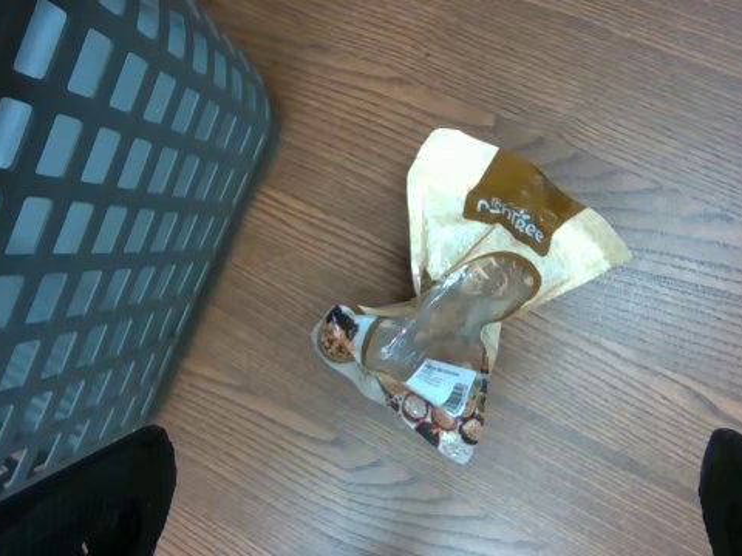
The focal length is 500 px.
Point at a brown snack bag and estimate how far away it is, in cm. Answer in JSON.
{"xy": [510, 244], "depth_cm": 32.7}
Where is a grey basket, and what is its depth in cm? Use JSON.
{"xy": [108, 125], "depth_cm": 23.7}
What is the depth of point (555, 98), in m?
0.377
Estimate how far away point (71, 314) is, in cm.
27.7
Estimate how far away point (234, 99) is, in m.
0.319
